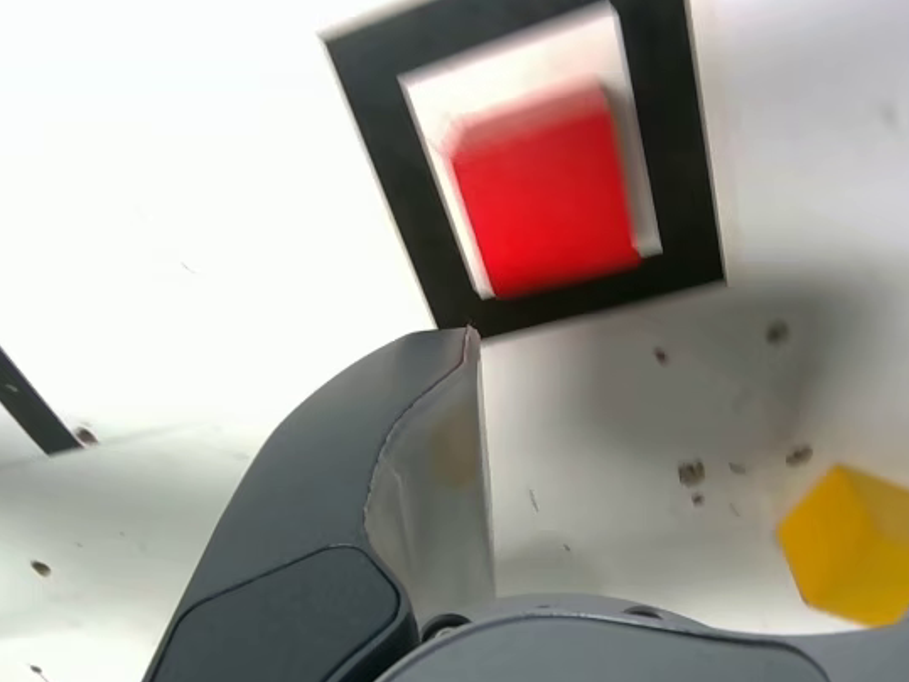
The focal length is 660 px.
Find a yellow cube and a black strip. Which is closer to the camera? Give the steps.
Yellow cube: at (859, 539), depth ≈ 22.8 cm
Black strip: at (451, 24), depth ≈ 18.0 cm
Comparison: 18.0 < 22.8
Closer: black strip
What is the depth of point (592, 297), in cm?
22.2
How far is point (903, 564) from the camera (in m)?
0.220
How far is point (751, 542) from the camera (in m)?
0.277
